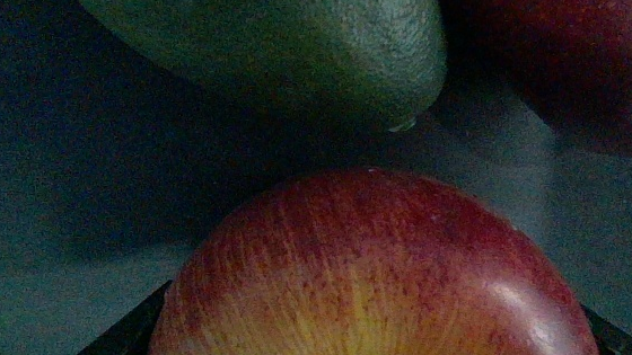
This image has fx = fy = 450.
To line up with the flat dark-green fruit @ <268, 15>, the gripper must shift left.
The side offset from the fingertips to the dark red fruit @ <571, 25> works out to 3.5 cm to the right.
Only counting the approach direction, the dark red fruit @ <571, 25> is forward of the fingertip plane by 0.5 cm.
For the arm to point straight at the dark red fruit @ <571, 25>, its up/down shift in the gripper's own frame is 5.7 cm up.
In the gripper's own frame, the flat dark-green fruit @ <268, 15>'s up/down displacement from the approach line is 6.0 cm up.
The gap from the gripper tips to the red apple @ <368, 308> is around 4.0 cm.
